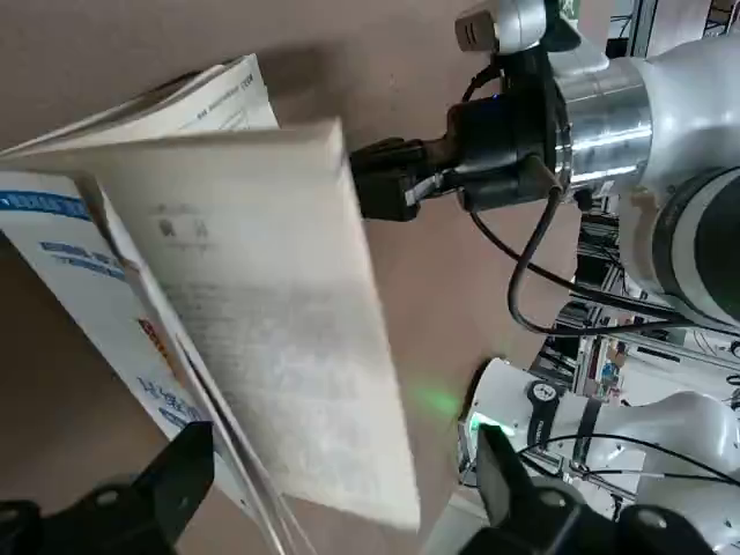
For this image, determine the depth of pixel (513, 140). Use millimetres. about 279 millimetres
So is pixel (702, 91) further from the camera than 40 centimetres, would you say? no
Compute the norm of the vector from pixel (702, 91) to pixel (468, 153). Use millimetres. about 143 millimetres
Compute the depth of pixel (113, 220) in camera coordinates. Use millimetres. about 131 millimetres
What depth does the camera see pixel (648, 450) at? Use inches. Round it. about 26 inches
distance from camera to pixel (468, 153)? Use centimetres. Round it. about 28 centimetres
